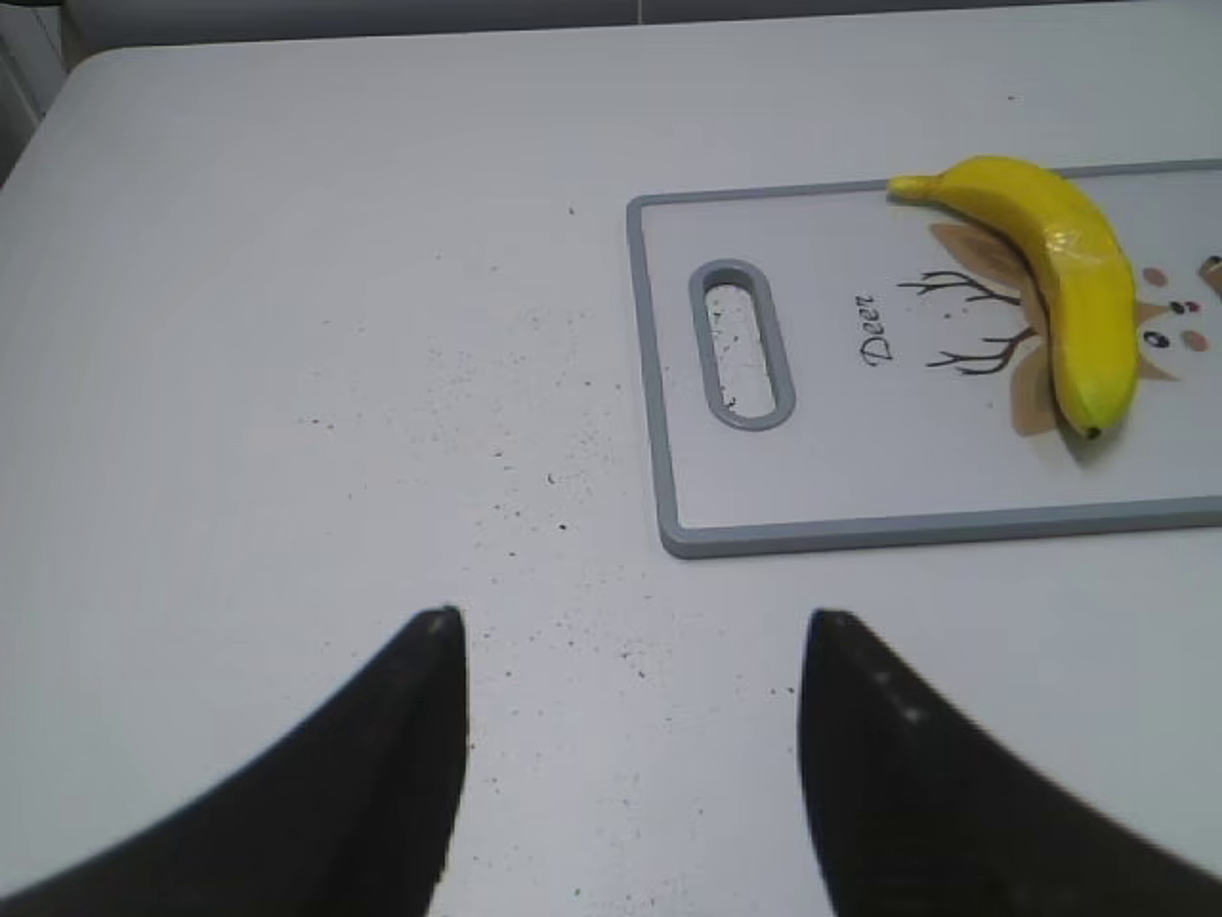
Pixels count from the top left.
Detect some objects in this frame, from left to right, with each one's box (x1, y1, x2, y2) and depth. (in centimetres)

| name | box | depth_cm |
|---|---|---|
| gray cutting board | [628, 162, 1222, 558] | 43.3 |
| yellow banana | [888, 157, 1138, 437] | 41.9 |

